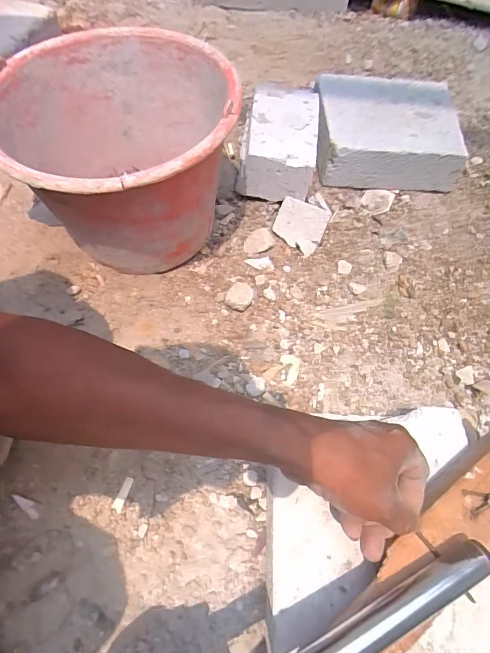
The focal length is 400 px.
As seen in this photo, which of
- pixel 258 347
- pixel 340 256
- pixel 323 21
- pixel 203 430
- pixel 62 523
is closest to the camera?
pixel 203 430

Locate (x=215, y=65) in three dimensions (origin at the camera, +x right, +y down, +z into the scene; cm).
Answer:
(-3.4, -30.0, 46.0)

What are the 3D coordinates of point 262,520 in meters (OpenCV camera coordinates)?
(0.019, 0.211, 0.434)

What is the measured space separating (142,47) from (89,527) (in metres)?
0.566

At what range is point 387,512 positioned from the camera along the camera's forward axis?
27.7cm

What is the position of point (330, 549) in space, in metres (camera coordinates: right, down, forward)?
(0.076, 0.199, 0.356)

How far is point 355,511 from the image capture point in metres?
0.279

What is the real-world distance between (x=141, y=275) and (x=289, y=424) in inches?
14.15

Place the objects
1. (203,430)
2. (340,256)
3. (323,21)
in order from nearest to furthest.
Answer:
(203,430) < (340,256) < (323,21)

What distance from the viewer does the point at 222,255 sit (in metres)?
0.585

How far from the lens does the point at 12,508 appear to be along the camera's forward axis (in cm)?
41.8

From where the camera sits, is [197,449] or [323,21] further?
[323,21]

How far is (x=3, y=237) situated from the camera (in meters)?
0.576

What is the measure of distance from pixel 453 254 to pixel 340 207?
18.4 centimetres

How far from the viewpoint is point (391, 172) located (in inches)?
24.44

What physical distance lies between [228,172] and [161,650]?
24.74 inches

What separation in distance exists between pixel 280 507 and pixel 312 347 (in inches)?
8.45

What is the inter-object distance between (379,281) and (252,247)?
0.620ft

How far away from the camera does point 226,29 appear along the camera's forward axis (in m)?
0.879

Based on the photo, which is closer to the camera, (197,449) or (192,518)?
(197,449)

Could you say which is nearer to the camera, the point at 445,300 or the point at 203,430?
the point at 203,430

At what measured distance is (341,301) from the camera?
553mm

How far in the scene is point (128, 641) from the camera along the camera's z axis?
37.2 centimetres
